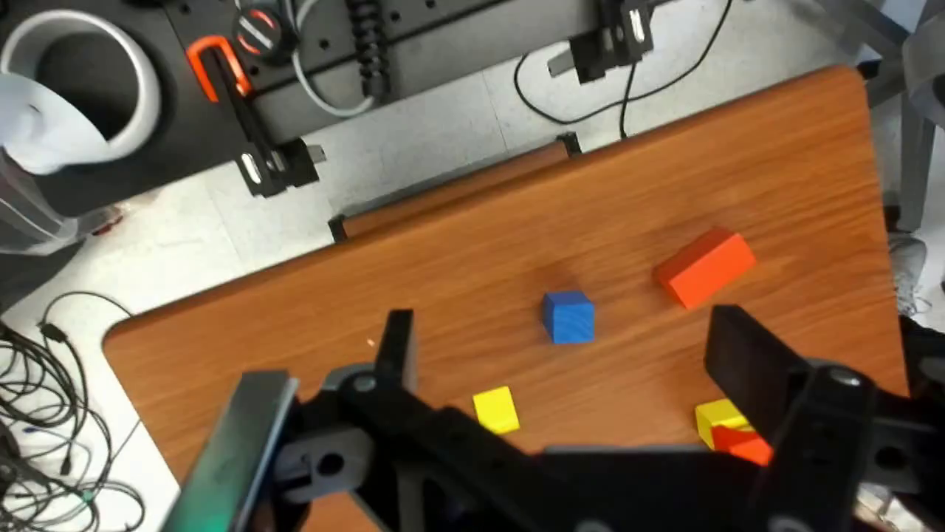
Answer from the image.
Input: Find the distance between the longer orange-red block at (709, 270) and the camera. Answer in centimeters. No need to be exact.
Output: That's 40 cm.
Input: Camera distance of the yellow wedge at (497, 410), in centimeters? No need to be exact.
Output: Its depth is about 44 cm.
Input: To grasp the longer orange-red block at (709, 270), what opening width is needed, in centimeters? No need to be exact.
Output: roughly 4 cm
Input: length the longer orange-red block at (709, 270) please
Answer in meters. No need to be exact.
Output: Maybe 0.07 m.
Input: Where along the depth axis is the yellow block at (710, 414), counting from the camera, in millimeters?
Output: About 448 mm from the camera.
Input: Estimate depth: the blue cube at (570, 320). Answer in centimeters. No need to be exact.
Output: Around 40 cm.
